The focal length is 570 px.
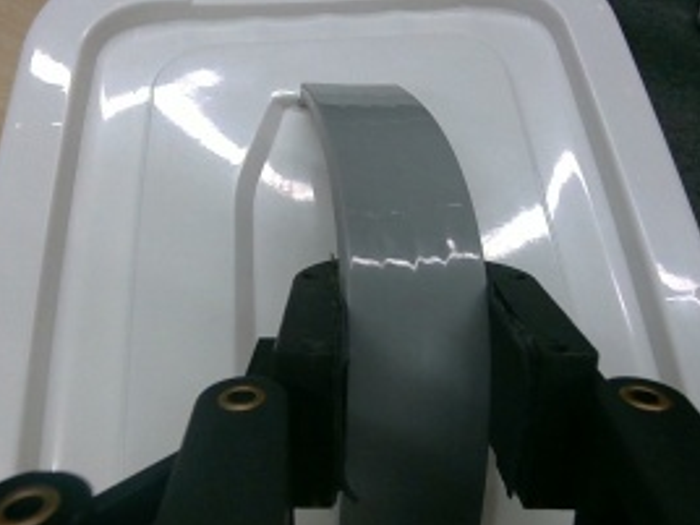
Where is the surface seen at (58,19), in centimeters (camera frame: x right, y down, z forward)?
(-9.0, -7.5, 17.6)

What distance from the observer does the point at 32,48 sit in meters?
0.173

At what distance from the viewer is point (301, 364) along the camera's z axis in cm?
7.1

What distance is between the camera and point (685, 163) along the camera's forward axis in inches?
46.84

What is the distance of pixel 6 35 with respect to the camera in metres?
0.349

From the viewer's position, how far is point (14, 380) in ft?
0.372

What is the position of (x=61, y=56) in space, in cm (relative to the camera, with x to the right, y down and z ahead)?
(-8.6, -6.2, 17.1)

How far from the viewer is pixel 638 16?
55.71 inches

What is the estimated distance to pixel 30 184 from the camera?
15.0 centimetres

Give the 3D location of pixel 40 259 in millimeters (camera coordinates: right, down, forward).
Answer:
(-73, -1, 135)

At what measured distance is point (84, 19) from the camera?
0.577 ft

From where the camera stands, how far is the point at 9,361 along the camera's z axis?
116 millimetres
